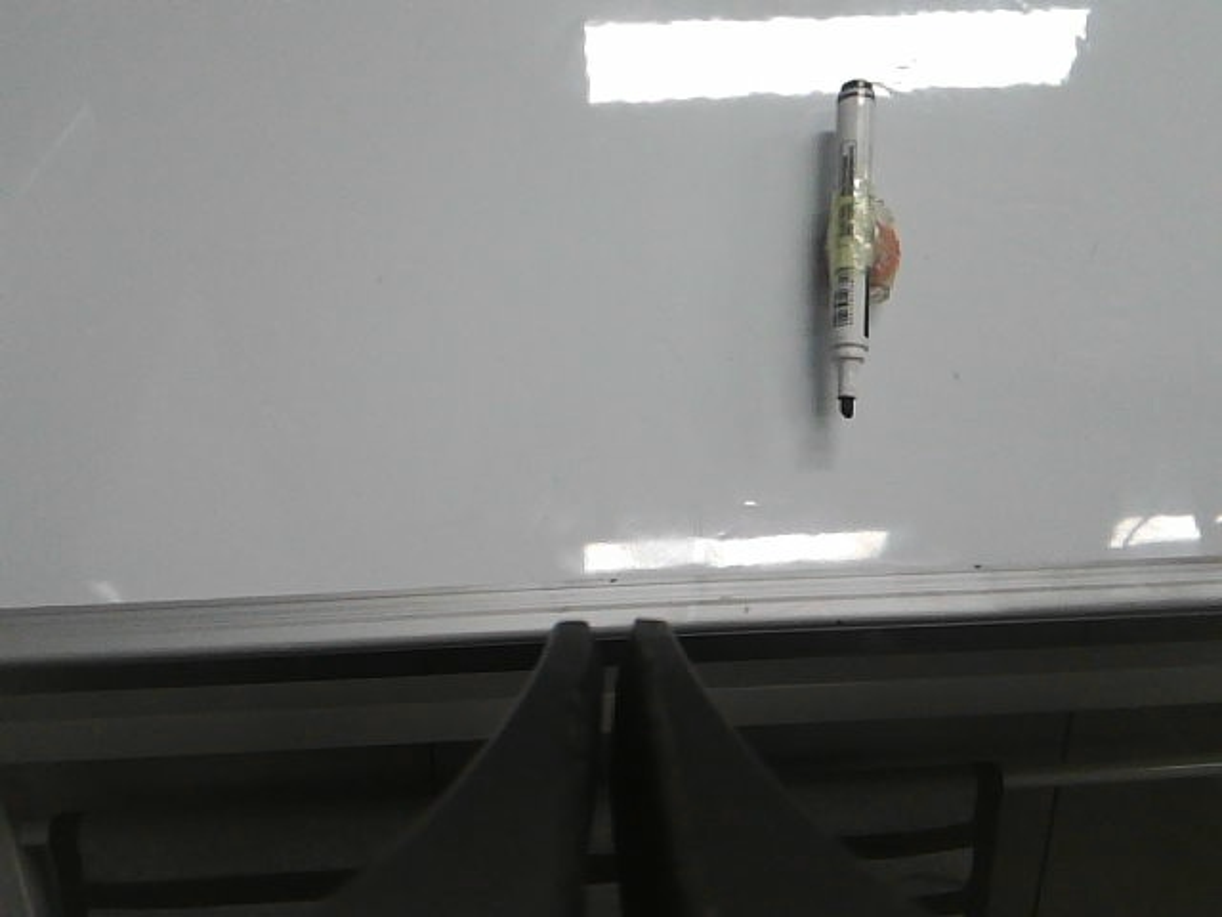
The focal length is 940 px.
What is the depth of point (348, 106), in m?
0.378
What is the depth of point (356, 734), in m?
0.371
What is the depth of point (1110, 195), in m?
0.395
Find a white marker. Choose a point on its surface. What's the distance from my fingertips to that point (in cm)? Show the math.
Where the fingertips would meet: at (608, 687), depth ≈ 11.6 cm
White marker: at (850, 228), depth ≈ 35.6 cm
Forward = object depth − fingertip depth = 35.6 − 11.6 = 24.0 cm
Right of the fingertips ≈ 9.0 cm
Down from the fingertips ≈ -10.5 cm
Total distance = √(forward² + right² + down²) = √(24.0² + 9.0² + (-10.5)²) = 27.7 cm
